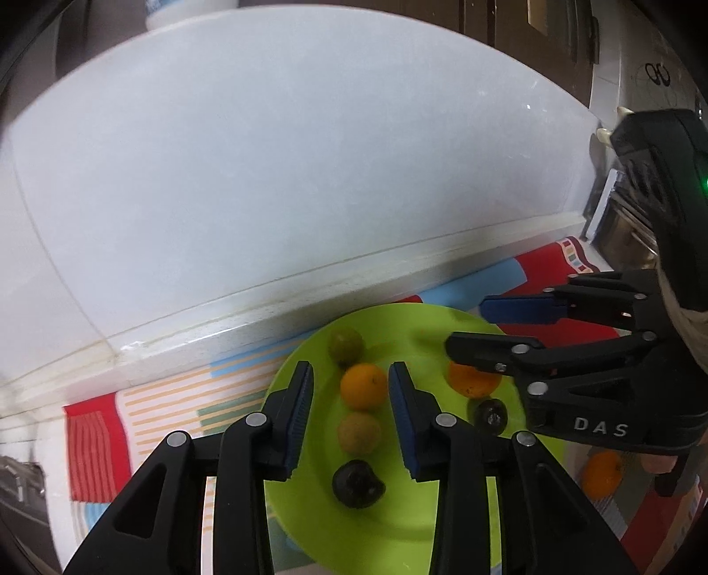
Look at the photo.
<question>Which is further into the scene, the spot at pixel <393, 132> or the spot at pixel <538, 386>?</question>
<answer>spot at pixel <393, 132></answer>
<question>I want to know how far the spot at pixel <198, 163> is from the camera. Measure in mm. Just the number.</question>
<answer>117</answer>
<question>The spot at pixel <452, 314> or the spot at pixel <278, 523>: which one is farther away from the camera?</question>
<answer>spot at pixel <452, 314></answer>
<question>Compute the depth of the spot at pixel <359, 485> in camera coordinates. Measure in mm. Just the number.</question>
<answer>124</answer>
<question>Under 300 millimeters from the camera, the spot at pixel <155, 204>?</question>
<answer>yes</answer>
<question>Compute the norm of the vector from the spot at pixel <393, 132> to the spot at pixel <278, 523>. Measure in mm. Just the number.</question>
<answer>264</answer>
